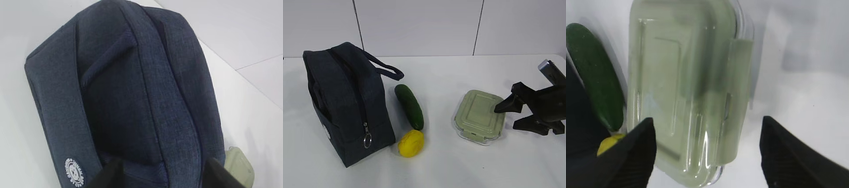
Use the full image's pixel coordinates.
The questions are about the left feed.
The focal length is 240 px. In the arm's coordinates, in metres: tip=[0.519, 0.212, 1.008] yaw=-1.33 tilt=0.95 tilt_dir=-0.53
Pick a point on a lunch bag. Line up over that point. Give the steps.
Lunch bag: at (133, 109)
Spot straight below the gripper: (17, 173)
Error right in the picture ≈ 0.032 m
Error up in the picture ≈ 0.052 m
Picture right, in the arm's axes = (cos(yaw), sin(yaw)) = (cos(-1.33), sin(-1.33)) = (0.238, -0.971)
Picture up, in the arm's axes = (-sin(yaw), cos(yaw)) = (0.971, 0.238)
Move = error right · picture right + error up · picture up = 0.032 · (0.238, -0.971) + 0.052 · (0.971, 0.238) = (0.058, -0.019) m
Target = tip + move = (0.519, 0.212) + (0.058, -0.019) = (0.577, 0.193) m
Length of the move = √(0.058² + (-0.019)²) = 0.061 m
Lined up before the move (within 0.02 m)? 0.061 ≥ 0.02, so no
